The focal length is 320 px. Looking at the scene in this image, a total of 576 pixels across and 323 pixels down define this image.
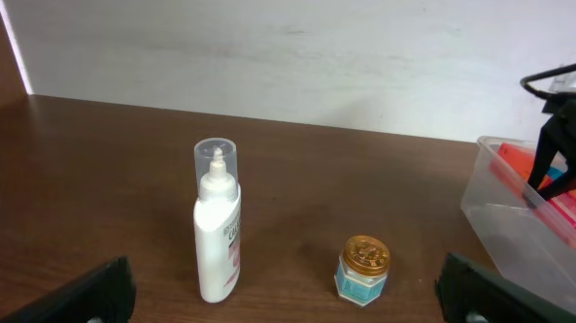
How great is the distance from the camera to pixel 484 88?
1.888ft

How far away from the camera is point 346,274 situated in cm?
27.2

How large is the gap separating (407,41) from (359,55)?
0.275 ft

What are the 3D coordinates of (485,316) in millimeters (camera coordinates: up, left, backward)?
(-37, -47, -74)

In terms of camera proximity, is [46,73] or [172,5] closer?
[172,5]

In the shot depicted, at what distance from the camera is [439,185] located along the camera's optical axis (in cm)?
47.2

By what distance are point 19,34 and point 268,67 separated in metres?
0.48

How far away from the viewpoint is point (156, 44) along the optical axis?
0.58 m

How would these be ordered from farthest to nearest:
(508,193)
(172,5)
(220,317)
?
(172,5)
(508,193)
(220,317)

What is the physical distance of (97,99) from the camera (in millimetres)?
642

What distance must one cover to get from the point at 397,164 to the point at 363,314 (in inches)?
11.77

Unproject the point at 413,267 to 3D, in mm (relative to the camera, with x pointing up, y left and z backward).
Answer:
(-111, -131, -328)

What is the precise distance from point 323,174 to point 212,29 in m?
0.33

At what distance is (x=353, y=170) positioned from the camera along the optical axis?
490mm

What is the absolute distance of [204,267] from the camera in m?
0.25

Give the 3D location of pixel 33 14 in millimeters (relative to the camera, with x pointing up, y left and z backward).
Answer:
(274, 472, -580)

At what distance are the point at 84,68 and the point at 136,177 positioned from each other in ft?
1.12

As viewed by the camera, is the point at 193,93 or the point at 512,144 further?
the point at 193,93

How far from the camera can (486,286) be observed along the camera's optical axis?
0.241ft

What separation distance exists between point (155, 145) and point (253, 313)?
0.33 m

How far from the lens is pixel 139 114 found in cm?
60.1

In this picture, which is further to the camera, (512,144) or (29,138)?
(29,138)

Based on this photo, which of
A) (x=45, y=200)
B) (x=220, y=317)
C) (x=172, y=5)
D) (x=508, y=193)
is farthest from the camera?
(x=172, y=5)
